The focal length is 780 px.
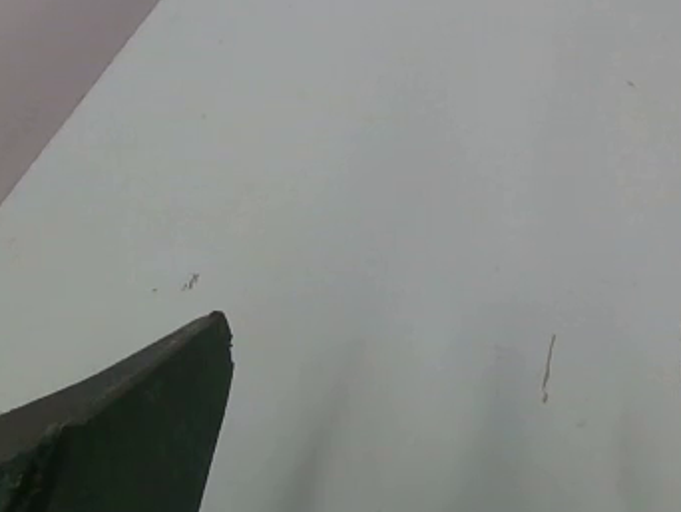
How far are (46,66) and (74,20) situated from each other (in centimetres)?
3.4

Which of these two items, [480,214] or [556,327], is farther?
[480,214]

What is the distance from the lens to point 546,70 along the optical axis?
345mm

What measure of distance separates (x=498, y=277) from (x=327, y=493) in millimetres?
97

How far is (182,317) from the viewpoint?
0.991 ft

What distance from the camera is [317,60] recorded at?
0.382 metres

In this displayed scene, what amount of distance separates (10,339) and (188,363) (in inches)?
8.06

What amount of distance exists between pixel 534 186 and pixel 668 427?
11.2cm

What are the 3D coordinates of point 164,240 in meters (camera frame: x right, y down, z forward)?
(-0.070, -0.007, 0.330)

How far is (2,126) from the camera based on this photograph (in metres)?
0.420

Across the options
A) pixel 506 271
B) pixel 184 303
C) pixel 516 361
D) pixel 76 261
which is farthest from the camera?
pixel 76 261

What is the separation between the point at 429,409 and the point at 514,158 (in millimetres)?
117

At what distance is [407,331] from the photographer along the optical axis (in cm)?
27.6

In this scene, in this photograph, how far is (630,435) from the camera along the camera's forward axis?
0.234m

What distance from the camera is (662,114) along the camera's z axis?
12.33 inches

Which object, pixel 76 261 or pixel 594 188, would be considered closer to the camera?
pixel 594 188

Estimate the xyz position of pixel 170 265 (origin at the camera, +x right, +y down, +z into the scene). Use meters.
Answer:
(-0.066, 0.004, 0.320)

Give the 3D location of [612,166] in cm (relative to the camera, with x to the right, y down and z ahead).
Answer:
(11.0, -3.6, 30.2)

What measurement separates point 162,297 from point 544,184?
15.5 cm

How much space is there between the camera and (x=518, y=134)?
0.323 metres

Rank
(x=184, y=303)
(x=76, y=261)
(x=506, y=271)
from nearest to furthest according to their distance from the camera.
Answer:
(x=506, y=271), (x=184, y=303), (x=76, y=261)

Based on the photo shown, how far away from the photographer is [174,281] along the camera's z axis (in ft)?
1.032

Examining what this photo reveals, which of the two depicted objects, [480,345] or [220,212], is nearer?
[480,345]
